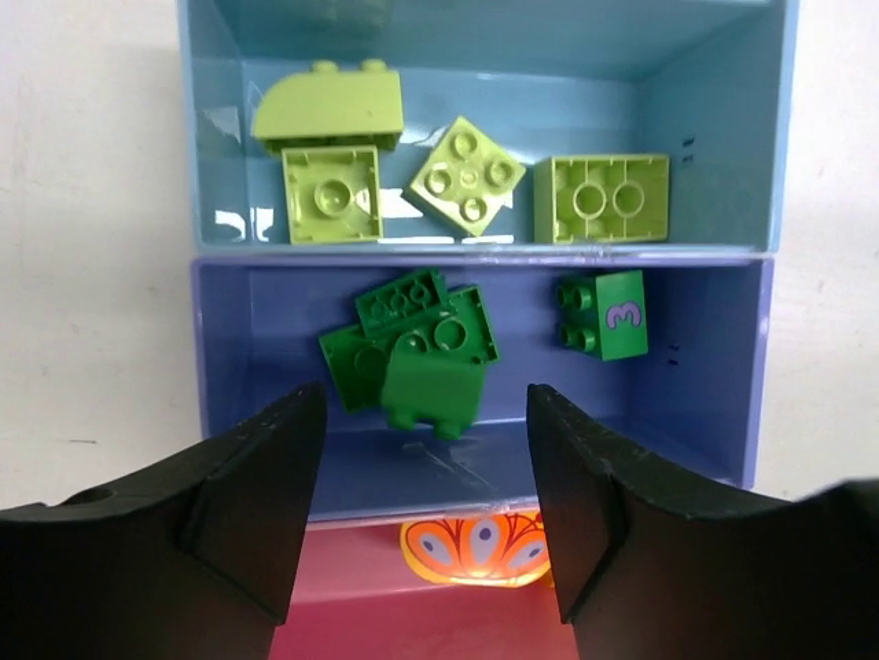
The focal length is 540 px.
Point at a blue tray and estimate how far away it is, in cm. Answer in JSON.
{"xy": [681, 79], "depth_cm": 19.4}
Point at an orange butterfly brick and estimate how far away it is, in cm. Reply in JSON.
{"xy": [489, 550], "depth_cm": 20.3}
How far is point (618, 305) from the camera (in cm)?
19.9
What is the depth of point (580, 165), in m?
0.199
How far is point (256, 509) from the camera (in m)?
0.094
